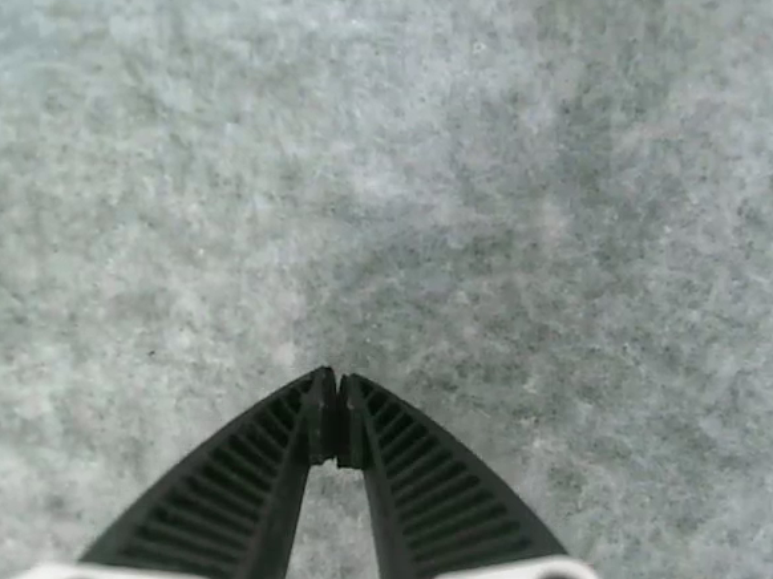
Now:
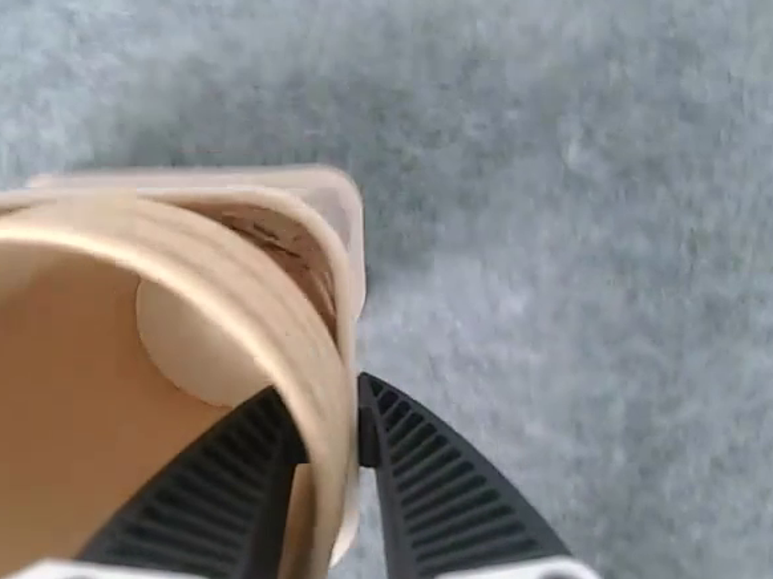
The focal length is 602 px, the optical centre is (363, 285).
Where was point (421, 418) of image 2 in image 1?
on the gripper
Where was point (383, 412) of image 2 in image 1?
on the gripper
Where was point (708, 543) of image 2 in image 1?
[752, 407]
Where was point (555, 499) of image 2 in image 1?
[449, 364]
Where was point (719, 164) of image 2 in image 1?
out of view
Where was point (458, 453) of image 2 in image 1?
on the gripper
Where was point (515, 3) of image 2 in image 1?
out of view
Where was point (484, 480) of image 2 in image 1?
on the gripper
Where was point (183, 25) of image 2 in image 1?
out of view
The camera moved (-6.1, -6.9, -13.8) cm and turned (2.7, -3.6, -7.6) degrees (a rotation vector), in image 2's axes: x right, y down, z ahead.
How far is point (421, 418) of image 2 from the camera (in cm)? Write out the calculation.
Match in image 1: it moves with the camera, so can't triangulate
Depth ≈ 11.0 cm
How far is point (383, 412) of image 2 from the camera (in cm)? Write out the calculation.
Match in image 1: it moves with the camera, so can't triangulate
Depth ≈ 11.5 cm
